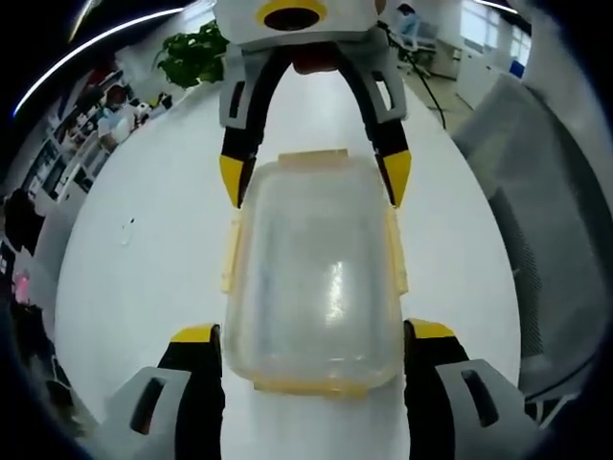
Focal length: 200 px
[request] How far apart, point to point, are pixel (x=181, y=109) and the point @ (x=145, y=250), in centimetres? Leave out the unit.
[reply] 57.6
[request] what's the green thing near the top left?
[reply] It's a leafy green plant.
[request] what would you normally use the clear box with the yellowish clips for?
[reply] storing food
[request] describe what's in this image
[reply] Two black and grey grippers with yellow tips, one at the top and one at the bottom, are on either side of a clear plastic container on a white table, with a cluttered room behind.
